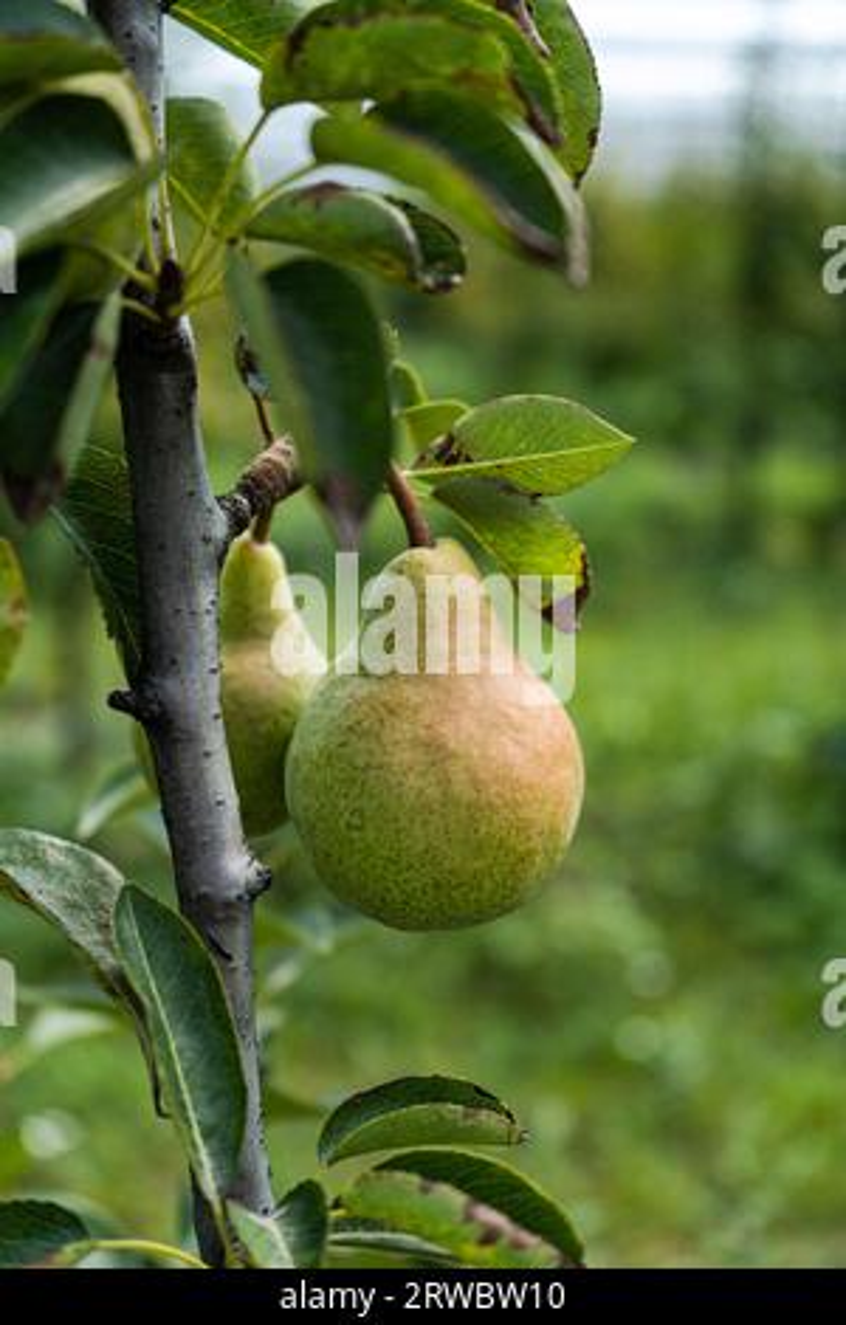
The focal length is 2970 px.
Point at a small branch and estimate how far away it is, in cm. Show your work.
Position in the image: (260, 491)
Edges: (221, 551), (291, 446)
Apparent size = sqrt((291 - 221)^2 + (551 - 446)^2) = 126 px
Actual size ≈ 3.2 cm
Distance = focal length * actual size / apparent size = 2970 * 3.2 / 126 = 75.4 cm
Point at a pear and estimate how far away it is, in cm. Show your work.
Position in the image: (435, 768)
Edges: (430, 928), (444, 542)
Apparent size = sqrt((444 - 430)^2 + (928 - 542)^2) = 386 px
Actual size ≈ 10.2 cm
Distance = focal length * actual size / apparent size = 2970 * 10.2 / 386 = 78.5 cm
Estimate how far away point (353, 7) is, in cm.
65.0
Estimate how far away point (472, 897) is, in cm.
78.4
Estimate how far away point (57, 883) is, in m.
0.75
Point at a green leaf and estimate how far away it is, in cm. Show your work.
Position in the image: (187, 1036)
Edges: (142, 892), (218, 1208)
Apparent size = sqrt((218 - 142)^2 + (1208 - 892)^2) = 325 px
Actual size ≈ 7.8 cm
Distance = focal length * actual size / apparent size = 2970 * 7.8 / 325 = 71.3 cm
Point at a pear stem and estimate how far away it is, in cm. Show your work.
Position in the image: (410, 508)
Edges: (393, 466), (427, 545)
Apparent size = sqrt((427 - 393)^2 + (545 - 466)^2) = 86 px
Actual size ≈ 2.3 cm
Distance = focal length * actual size / apparent size = 2970 * 2.3 / 86 = 79.4 cm
